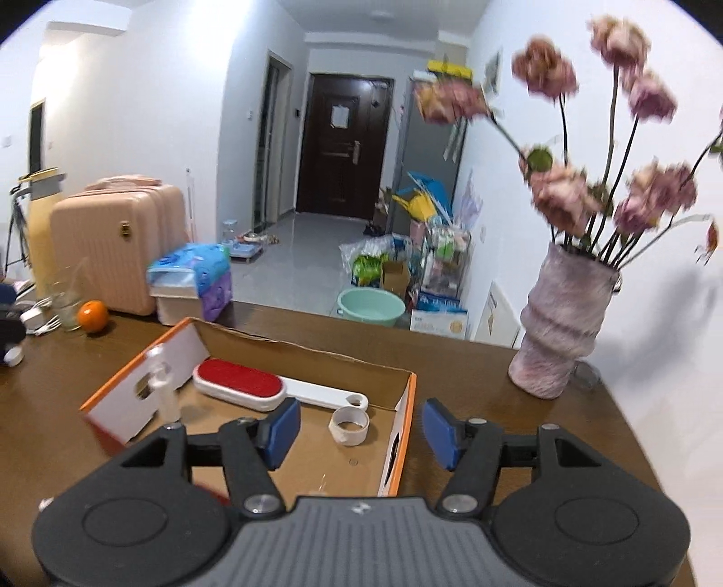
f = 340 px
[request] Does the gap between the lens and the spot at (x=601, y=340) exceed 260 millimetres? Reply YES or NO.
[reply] YES
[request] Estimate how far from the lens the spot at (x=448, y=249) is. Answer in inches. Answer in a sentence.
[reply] In camera coordinates, the spot at (x=448, y=249) has a depth of 72.7 inches.
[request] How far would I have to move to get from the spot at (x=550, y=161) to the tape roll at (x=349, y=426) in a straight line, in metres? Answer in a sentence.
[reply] The 3D distance between the spot at (x=550, y=161) and the tape roll at (x=349, y=426) comes to 0.401 metres.
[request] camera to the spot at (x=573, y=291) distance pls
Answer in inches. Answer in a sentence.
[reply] From where the picture was taken, the spot at (x=573, y=291) is about 15.8 inches away.
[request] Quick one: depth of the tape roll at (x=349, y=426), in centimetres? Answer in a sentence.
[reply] Measured from the camera, the tape roll at (x=349, y=426) is 40.8 centimetres away.
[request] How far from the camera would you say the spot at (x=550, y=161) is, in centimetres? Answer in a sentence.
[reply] The depth of the spot at (x=550, y=161) is 30.6 centimetres.
